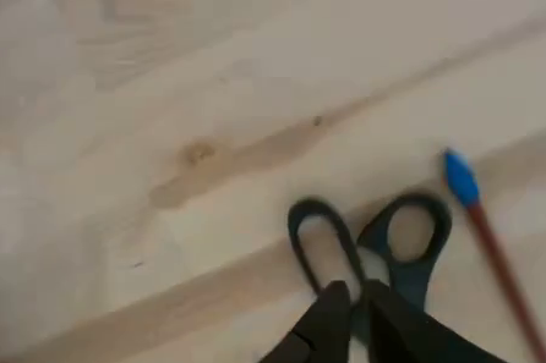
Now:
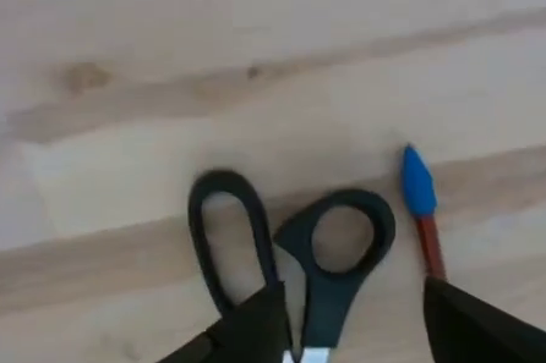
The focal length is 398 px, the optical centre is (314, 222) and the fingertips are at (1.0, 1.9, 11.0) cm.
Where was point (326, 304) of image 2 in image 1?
[407, 286]
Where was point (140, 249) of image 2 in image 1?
[257, 272]
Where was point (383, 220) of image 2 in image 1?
[440, 213]
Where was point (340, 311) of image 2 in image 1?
[420, 289]
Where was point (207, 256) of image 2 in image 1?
[308, 268]
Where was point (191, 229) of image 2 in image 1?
[293, 248]
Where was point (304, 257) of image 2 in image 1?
[384, 252]
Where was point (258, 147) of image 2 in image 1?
[333, 175]
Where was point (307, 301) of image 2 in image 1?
[392, 288]
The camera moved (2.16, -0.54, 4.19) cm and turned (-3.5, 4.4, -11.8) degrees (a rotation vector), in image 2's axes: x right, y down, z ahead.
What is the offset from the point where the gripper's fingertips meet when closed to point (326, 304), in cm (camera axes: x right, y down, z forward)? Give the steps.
Match in image 1: (407, 286)
Lens distortion: small
Without the rotation = (407, 286) rotated by (3.5, -4.4, 11.8) degrees = (363, 275)
Disparity in x = 363 - 326 = 37 px
Pixels from centre = 363 - 314 = 49 px
Depth = (focal length * move right - pixels from centre * move ahead) / disparity = (398 * 2.16 - 49 * 4.19) / 37 = (859.68 - 205.31) / 37 = 654.37 / 37 = 17.7 cm
Right of the camera = (x - centre x) * depth / focal length = (326 - 314) * 17.7 / 398 = 0.5 cm
Down from the camera = (y - centre y) * depth / focal length = (304 - 222) * 17.7 / 398 = 3.6 cm
Offset = (right, down, depth) - fingertips = (0.5, 3.6, 17.7) - (1.0, 1.9, 11.0) = (-0.5, 1.7, 6.7) cm
Between the fingers? no
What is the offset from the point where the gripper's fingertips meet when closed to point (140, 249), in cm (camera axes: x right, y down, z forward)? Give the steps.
Match in image 1: (257, 272)
Lens distortion: small
Without the rotation = (257, 272) rotated by (3.5, -4.4, 11.8) degrees = (219, 232)
Disparity in x = 219 - 140 = 79 px
Pixels from centre = 219 - 314 = -95 px
Depth = (focal length * move right - pixels from centre * move ahead) / disparity = (398 * 2.16 - (-95) * 4.19) / 79 = (859.68 - (-398.05)) / 79 = 1257.73 / 79 = 15.9 cm
Right of the camera = (x - centre x) * depth / focal length = (140 - 314) * 15.9 / 398 = -7.0 cm
Down from the camera = (y - centre y) * depth / focal length = (249 - 222) * 15.9 / 398 = 1.1 cm
Offset = (right, down, depth) - fingertips = (-7.0, 1.1, 15.9) - (1.0, 1.9, 11.0) = (-8.0, -0.8, 4.9) cm
Between the fingers? no
